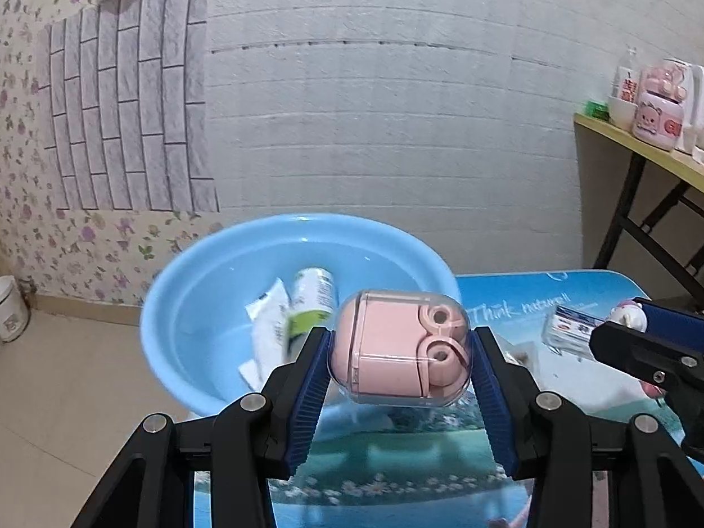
**How wide should I open the fingers to get around the pink earbud case? Answer in a sentence.**
The real-world width of the pink earbud case is close to 43 mm.

**I'd like the distance from the camera to the blue basin. Answer in a sentence.**
The distance from the camera to the blue basin is 310 mm.

